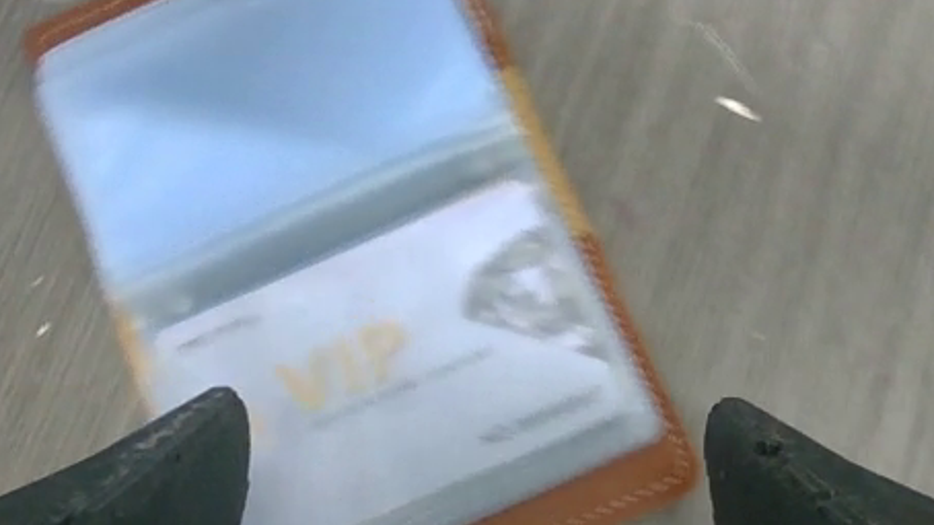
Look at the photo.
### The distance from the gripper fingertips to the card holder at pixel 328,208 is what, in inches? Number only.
2.5

